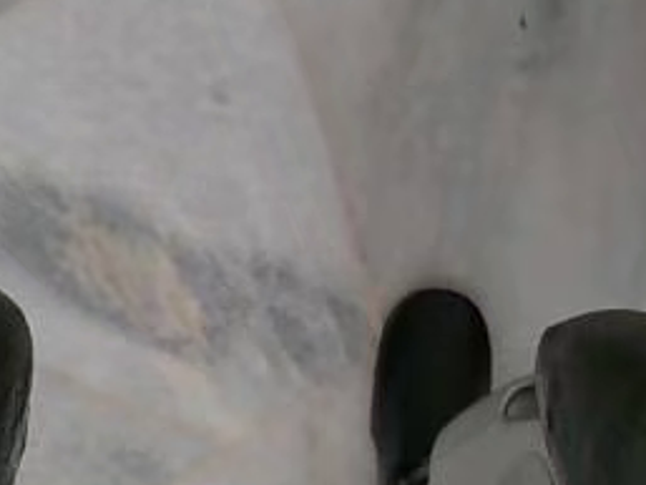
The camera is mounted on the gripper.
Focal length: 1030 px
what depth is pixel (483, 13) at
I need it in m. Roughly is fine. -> 0.66
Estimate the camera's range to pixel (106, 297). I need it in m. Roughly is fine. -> 0.66
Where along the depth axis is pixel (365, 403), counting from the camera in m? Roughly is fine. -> 0.65
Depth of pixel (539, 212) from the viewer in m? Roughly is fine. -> 0.66
